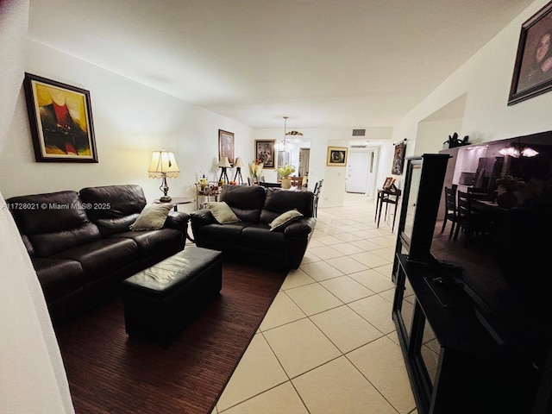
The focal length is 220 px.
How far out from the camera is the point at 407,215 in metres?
2.33

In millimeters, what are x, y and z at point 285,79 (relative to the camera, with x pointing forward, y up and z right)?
(3008, 1743, 124)

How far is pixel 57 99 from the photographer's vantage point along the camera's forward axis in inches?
94.3

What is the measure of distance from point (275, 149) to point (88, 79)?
5040 millimetres

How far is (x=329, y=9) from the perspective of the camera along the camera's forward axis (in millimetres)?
1616

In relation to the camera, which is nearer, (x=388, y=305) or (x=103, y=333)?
(x=103, y=333)

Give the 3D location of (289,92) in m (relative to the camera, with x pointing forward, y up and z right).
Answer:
(3.57, 1.86, 0.22)

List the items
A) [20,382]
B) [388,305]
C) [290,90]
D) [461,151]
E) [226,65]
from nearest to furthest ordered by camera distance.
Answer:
[20,382] < [461,151] < [388,305] < [226,65] < [290,90]

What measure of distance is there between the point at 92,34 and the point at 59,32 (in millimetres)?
316

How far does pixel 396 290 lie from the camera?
1.94 m

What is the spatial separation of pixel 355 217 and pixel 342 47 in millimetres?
4352

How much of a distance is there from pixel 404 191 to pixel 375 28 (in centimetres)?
160

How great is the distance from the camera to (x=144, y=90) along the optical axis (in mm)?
3430

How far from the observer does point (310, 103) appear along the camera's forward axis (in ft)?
13.7

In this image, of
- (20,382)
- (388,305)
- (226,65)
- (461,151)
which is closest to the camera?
(20,382)

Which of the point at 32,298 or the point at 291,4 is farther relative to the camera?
the point at 291,4

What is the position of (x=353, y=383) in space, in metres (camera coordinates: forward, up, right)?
(1.38, -1.11, 0.49)

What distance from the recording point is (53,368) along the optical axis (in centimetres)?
51

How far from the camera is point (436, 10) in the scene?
62.8 inches

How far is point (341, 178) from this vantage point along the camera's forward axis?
6.89m

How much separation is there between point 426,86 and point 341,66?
146 cm

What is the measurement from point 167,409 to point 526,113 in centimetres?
288

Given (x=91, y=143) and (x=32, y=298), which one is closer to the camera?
(x=32, y=298)
